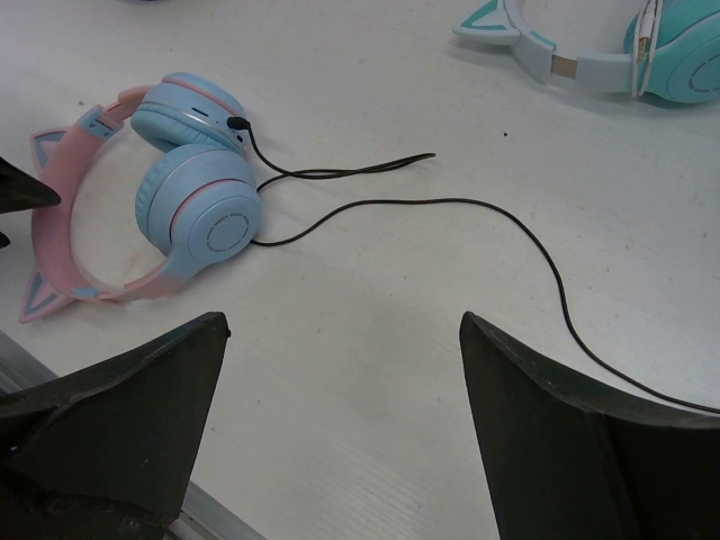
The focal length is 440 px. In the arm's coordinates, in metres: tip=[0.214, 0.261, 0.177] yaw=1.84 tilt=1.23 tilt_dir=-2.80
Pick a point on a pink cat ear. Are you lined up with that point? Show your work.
Pink cat ear: pixel (43, 300)
Going straight down, the gripper lands at: (398, 377)
Offset right in the image ≈ -0.273 m
Offset up in the image ≈ 0.058 m
Image right, in the arm's axes = (cos(yaw), sin(yaw)) = (cos(1.84), sin(1.84)) = (-0.266, 0.964)
Image up, in the arm's axes = (-sin(yaw), cos(yaw)) = (-0.964, -0.266)
Move = offset right · image right + offset up · image up = -0.273 · (-0.266, 0.964) + 0.058 · (-0.964, -0.266) = (0.017, -0.279) m
Goal = tip + move = (0.214, 0.261) + (0.017, -0.279) = (0.231, -0.018) m
Length of the move = √(0.017² + (-0.279)²) = 0.280 m
Lined up (within 0.02 m)? 0.280 ≥ 0.02, so no
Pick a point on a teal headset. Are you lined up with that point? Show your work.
Teal headset: pixel (683, 75)
Going straight down, the gripper lands at: (398, 377)
Offset right in the image ≈ 0.191 m
Offset up in the image ≈ 0.181 m
Image right, in the arm's axes = (cos(yaw), sin(yaw)) = (cos(1.84), sin(1.84)) = (-0.266, 0.964)
Image up, in the arm's axes = (-sin(yaw), cos(yaw)) = (-0.964, -0.266)
Move = offset right · image right + offset up · image up = 0.191 · (-0.266, 0.964) + 0.181 · (-0.964, -0.266) = (-0.225, 0.136) m
Goal = tip + move = (0.214, 0.261) + (-0.225, 0.136) = (-0.011, 0.397) m
Length of the move = √((-0.225)² + 0.136²) = 0.263 m
Lined up (within 0.02 m)? 0.263 ≥ 0.02, so no
